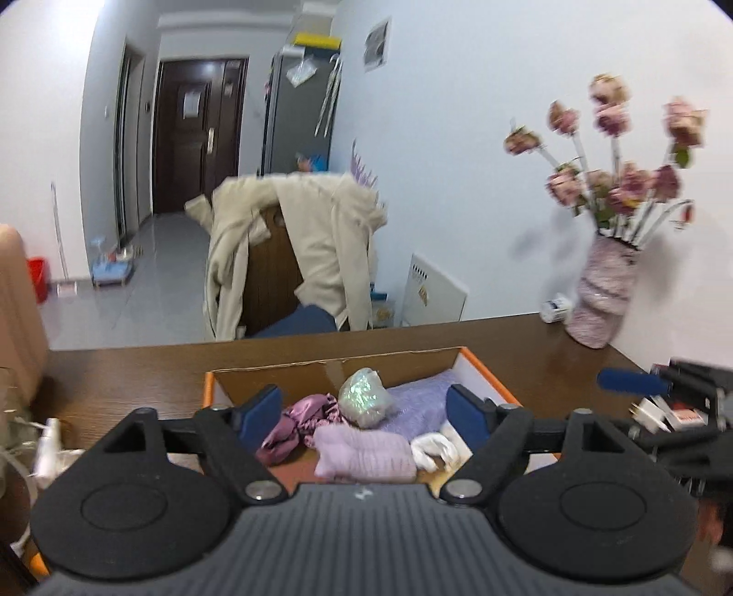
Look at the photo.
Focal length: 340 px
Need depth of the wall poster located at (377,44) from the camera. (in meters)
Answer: Approx. 1.627 m.
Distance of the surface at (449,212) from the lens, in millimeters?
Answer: Approx. 1254 mm.
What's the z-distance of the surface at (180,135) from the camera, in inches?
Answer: Approx. 134.6 in.
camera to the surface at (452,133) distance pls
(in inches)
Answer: Approx. 45.8 in.
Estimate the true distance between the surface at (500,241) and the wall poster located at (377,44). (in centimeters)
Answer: Approx. 155.3 cm.
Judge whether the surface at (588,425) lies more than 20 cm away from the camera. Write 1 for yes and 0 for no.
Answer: 0
